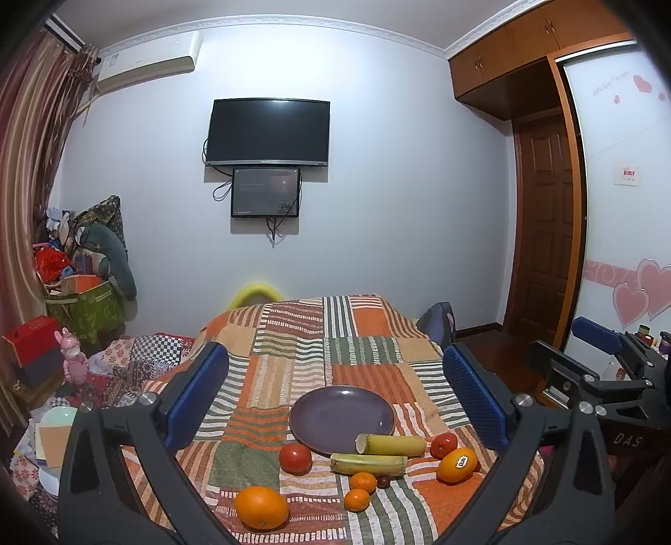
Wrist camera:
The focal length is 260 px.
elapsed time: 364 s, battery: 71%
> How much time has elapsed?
The elapsed time is 364 s.
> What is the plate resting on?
A striped patchwork bedspread
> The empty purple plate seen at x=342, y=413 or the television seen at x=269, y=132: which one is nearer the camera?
the empty purple plate
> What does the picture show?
A bedroom where two black grippers reach over a patchwork-covered bed with a plate and assorted produce on it.
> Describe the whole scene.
A bed with a colorful patchwork cover holds a dark plate and several fruits and vegetables, with black robotic grippers on both sides. Two dark screens hang on the pale wall behind it, with an air conditioner at the upper left. There are curtains and a pile of belongings on the left, and a brown door on the right.
